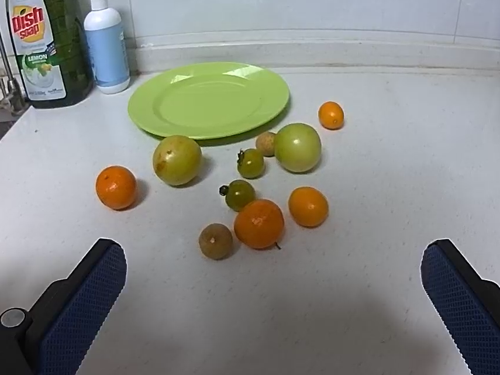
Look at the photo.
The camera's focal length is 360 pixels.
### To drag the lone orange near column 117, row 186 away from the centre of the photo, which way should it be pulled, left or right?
left

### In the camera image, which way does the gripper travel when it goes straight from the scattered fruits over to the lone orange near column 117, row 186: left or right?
left

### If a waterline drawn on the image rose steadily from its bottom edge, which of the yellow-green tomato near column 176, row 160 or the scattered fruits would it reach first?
the scattered fruits

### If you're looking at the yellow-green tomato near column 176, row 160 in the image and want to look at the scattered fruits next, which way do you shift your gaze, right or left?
right

